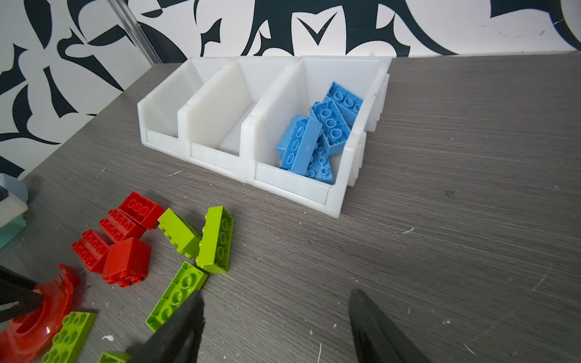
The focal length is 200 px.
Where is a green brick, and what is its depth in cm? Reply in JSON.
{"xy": [69, 338], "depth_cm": 22.4}
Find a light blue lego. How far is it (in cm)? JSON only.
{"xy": [348, 101], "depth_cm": 27.9}
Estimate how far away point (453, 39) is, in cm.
35.3
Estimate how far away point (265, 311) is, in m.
0.198
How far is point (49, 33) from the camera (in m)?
0.517
